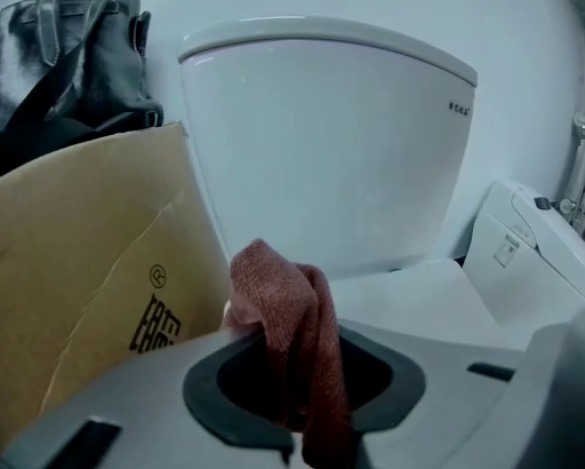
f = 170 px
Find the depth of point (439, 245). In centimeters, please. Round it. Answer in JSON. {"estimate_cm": 58}
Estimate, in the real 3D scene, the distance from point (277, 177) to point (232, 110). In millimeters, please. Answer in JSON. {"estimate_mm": 75}
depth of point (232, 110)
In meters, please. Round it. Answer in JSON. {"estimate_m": 0.13}
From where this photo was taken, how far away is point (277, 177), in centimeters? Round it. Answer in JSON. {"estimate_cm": 17}
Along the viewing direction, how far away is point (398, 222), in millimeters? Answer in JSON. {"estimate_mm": 209}
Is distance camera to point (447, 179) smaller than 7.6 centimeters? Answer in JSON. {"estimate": false}
